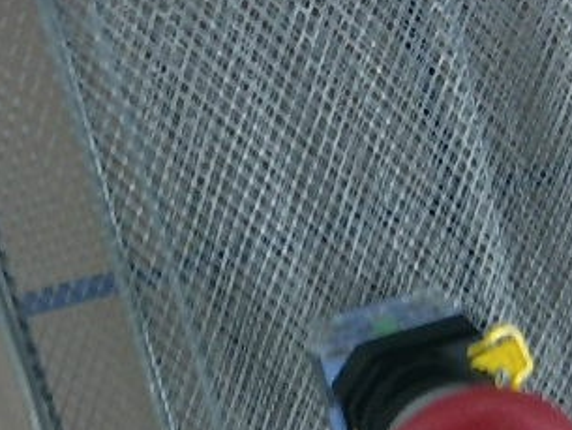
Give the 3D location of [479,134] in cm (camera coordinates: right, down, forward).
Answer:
(6.6, -2.8, 29.8)

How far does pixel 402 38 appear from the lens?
0.955 ft

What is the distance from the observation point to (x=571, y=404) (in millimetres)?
312

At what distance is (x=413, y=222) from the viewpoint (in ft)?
0.991

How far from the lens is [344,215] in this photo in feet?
0.988

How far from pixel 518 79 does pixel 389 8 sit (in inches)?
2.00

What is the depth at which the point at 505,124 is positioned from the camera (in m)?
0.299

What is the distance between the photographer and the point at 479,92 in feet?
0.972

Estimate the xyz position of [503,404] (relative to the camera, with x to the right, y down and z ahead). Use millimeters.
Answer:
(36, 31, 142)

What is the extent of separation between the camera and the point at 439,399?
0.482ft

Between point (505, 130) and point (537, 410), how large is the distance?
0.171m

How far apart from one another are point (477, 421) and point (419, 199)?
0.542 ft

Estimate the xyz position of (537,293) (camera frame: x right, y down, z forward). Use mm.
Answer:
(90, 28, 307)

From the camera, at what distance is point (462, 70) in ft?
0.966

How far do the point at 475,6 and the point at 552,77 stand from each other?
3.6cm

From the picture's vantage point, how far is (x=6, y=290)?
7.88 inches
